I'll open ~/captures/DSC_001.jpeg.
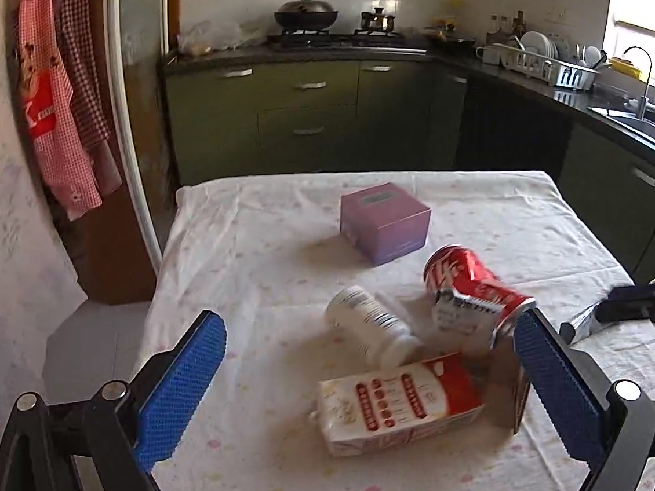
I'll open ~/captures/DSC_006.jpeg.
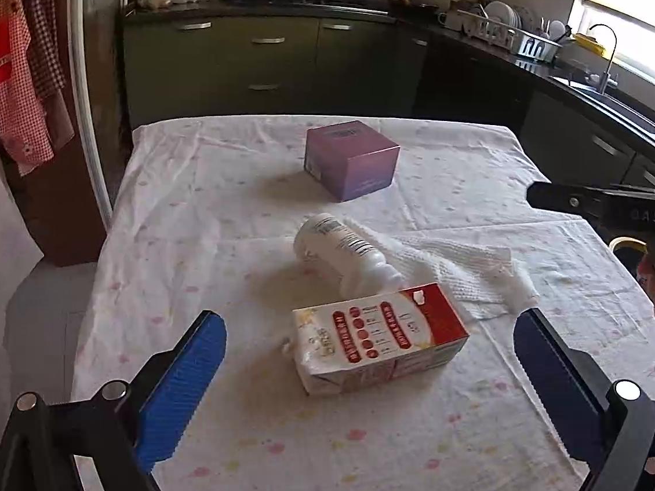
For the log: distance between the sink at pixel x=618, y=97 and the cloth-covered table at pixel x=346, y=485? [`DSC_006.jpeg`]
159.3 cm.
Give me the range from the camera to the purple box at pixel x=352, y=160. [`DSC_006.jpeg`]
36.3 cm.
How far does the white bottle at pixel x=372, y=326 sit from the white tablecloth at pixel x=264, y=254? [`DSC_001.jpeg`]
18.5 cm.
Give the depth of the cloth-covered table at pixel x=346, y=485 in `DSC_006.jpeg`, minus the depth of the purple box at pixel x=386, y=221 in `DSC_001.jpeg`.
-21.6 cm.
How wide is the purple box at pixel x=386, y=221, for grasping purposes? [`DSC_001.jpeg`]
10.9 cm.
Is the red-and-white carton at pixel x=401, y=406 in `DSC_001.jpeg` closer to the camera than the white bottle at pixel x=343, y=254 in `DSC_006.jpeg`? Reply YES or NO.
YES.
